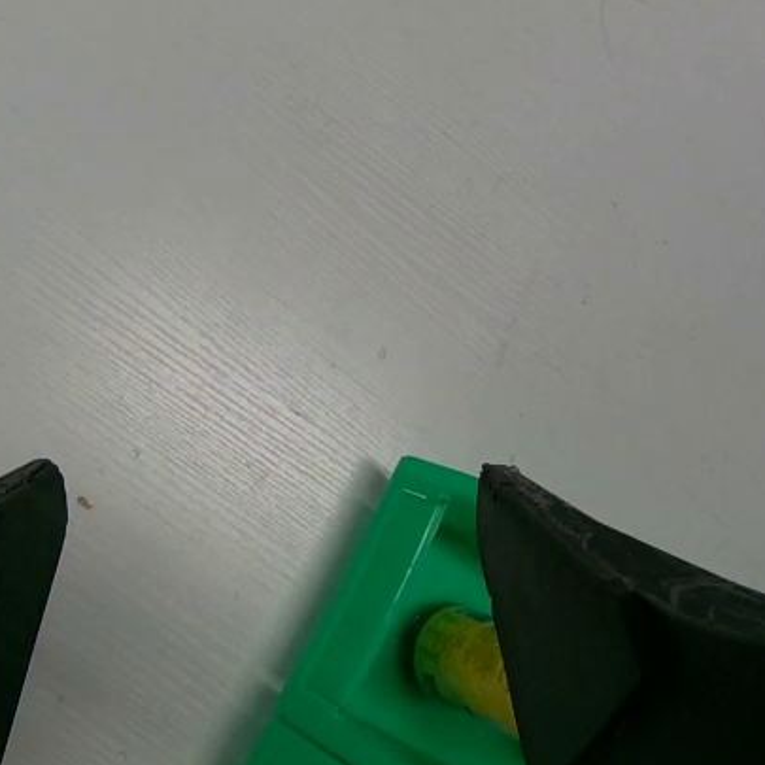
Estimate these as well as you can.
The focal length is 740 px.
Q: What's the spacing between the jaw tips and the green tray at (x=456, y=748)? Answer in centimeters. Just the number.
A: 25.4
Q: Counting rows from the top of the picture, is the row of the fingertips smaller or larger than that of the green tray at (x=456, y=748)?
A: smaller
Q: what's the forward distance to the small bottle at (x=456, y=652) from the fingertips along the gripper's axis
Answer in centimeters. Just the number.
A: 2.8
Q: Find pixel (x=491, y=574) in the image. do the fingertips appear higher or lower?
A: higher
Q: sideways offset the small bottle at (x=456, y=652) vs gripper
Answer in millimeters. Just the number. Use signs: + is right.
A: 71
